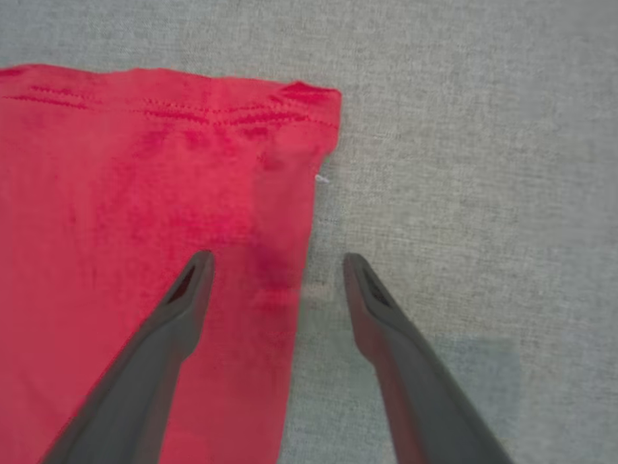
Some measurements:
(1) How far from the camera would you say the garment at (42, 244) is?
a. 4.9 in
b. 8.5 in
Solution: a
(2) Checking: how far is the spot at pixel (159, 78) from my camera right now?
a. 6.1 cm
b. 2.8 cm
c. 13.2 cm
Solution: c
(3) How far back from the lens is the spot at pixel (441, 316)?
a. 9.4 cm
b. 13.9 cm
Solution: b
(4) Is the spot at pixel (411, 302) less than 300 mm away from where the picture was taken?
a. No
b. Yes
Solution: b
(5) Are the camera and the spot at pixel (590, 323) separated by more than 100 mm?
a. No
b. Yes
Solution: b
